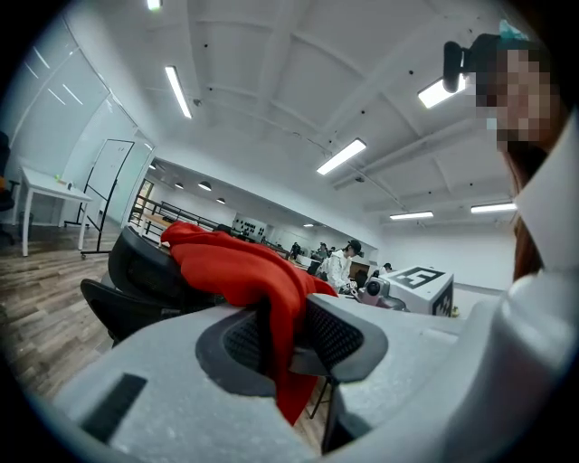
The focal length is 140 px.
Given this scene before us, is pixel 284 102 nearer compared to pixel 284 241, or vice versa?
pixel 284 102

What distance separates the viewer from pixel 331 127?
2461 millimetres

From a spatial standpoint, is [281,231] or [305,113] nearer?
[305,113]

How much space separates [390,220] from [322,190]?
129.03 inches

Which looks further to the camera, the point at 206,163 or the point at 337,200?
the point at 337,200

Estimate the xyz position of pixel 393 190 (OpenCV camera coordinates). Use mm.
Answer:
(3073, -1134, 3423)

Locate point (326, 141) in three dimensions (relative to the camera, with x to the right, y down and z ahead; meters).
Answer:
(0.871, -2.084, 2.892)

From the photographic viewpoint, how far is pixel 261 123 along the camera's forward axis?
300.6cm

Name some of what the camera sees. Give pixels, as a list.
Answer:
- garment [244,271]
- chair [145,266]

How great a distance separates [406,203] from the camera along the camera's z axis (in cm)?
361.8

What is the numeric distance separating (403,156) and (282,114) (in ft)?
9.268

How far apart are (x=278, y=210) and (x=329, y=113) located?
3957 millimetres

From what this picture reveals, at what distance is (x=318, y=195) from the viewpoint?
433.7 centimetres

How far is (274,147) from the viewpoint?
12.682 ft

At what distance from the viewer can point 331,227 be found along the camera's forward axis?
447.9cm

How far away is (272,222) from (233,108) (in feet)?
13.913

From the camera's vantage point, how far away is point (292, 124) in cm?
284.6

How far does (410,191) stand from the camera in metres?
3.084
